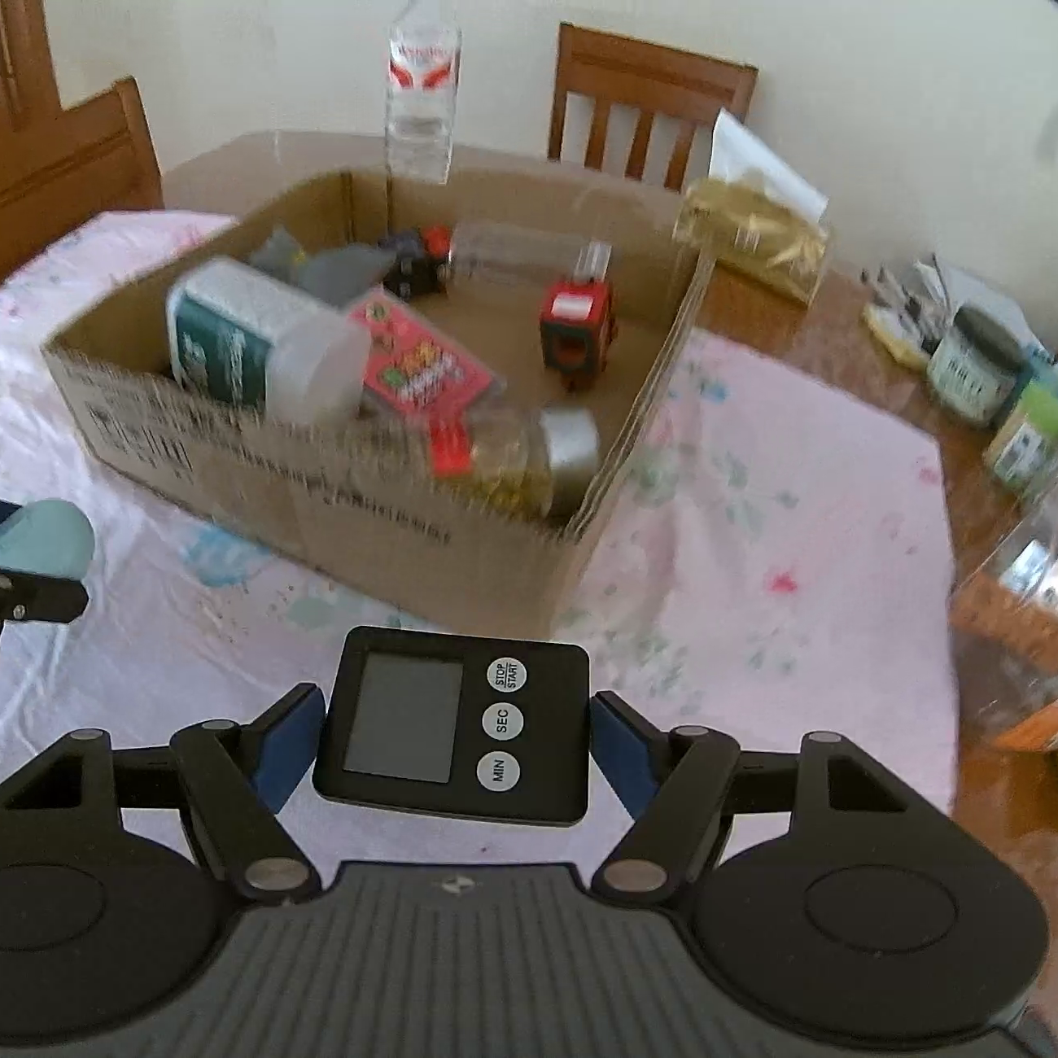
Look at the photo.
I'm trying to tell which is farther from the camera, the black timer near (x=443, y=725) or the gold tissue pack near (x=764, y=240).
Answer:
gold tissue pack
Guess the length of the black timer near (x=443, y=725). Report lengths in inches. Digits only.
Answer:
2.1
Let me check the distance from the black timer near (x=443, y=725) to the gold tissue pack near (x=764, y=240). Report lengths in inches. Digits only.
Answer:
18.7
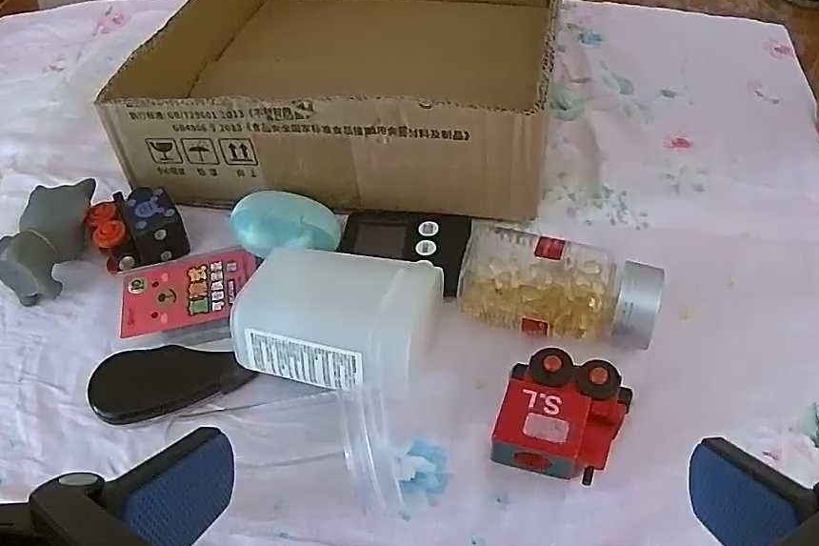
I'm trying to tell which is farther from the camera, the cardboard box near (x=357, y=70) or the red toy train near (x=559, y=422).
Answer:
cardboard box
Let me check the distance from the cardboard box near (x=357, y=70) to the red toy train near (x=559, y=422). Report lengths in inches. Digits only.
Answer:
11.9
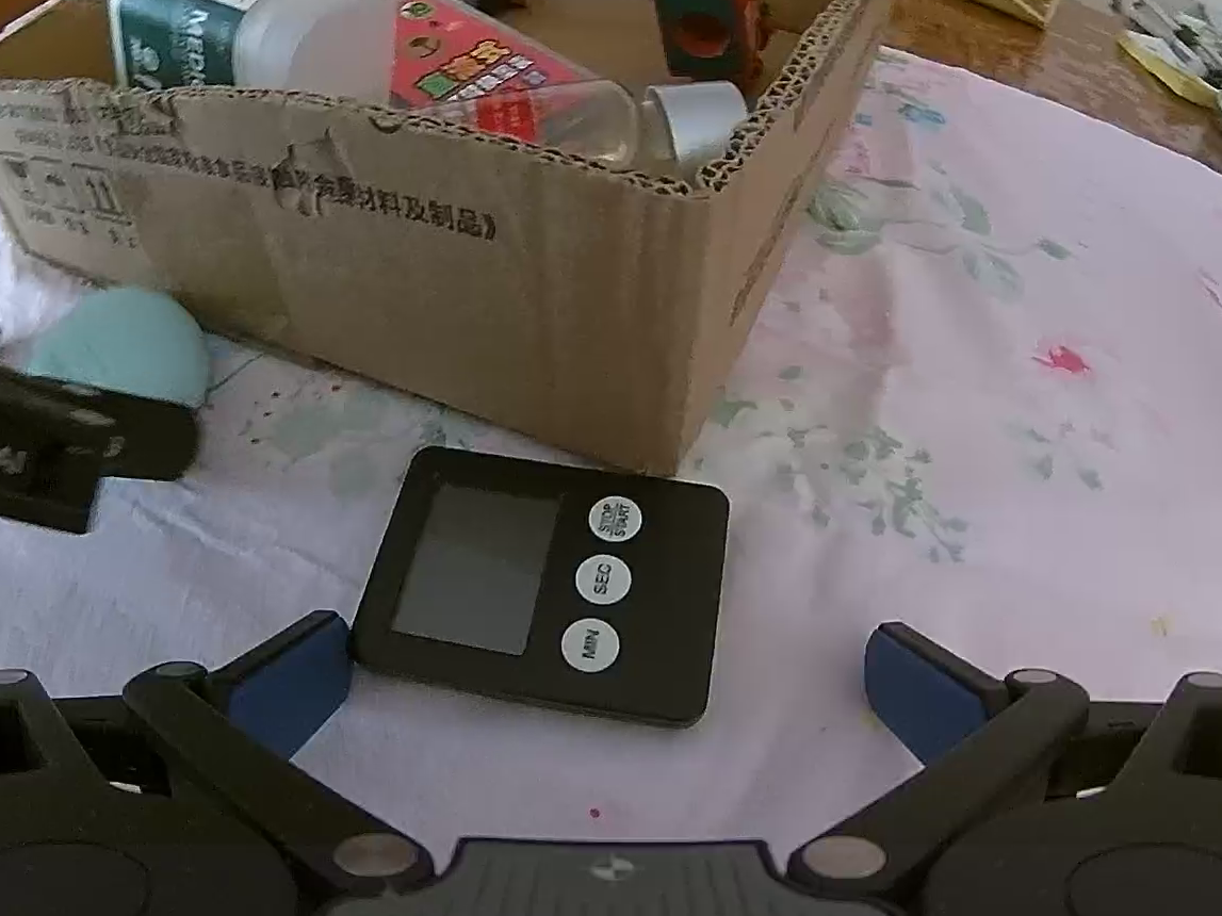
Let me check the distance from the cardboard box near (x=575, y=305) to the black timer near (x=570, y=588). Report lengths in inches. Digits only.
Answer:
2.1
